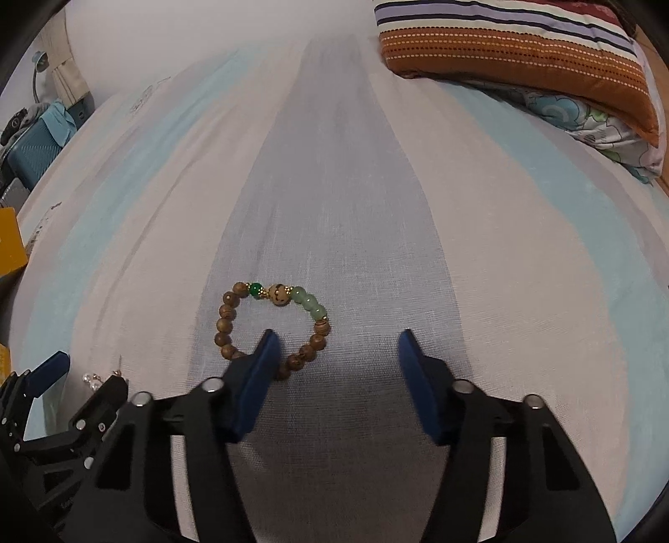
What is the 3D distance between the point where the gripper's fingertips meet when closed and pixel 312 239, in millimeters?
69

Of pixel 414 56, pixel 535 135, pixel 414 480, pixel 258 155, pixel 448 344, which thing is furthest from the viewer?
pixel 414 56

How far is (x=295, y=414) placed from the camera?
10.4cm

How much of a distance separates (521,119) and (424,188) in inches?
14.05

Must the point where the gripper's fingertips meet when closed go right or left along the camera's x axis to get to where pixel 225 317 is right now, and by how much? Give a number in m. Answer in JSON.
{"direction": "left", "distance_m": 0.064}

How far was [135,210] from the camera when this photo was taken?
19.8 cm

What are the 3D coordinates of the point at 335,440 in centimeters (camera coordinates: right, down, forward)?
(-0.3, 7.5, 9.7)

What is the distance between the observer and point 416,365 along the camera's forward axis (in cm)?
9.0

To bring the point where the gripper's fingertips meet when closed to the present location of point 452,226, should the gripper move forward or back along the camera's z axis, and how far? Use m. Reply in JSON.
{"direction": "forward", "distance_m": 0.036}

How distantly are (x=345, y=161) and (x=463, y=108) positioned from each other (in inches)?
10.40

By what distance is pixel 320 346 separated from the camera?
12.1 cm

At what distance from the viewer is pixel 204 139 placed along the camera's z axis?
0.27m

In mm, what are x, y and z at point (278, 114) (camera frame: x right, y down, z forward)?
(-84, -211, 291)

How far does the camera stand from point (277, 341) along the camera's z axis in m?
0.12

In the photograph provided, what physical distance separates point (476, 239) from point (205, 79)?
731 millimetres

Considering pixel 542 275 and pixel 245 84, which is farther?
pixel 245 84

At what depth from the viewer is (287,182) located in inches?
7.79

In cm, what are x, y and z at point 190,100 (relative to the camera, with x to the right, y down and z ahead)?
(-33.0, -37.6, 39.4)

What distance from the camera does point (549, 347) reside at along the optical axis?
0.367 ft

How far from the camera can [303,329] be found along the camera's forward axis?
0.13 m

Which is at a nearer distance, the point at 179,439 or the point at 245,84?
the point at 179,439

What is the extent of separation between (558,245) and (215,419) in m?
0.24

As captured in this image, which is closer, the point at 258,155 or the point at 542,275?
the point at 542,275

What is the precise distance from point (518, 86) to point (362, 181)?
0.49 meters

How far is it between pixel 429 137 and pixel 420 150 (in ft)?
0.13

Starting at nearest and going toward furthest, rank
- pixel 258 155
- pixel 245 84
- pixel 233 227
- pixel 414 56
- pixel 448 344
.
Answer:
1. pixel 448 344
2. pixel 233 227
3. pixel 258 155
4. pixel 414 56
5. pixel 245 84

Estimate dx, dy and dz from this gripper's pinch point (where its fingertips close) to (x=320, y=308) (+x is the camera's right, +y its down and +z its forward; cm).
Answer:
(-1.2, -1.8, 0.1)
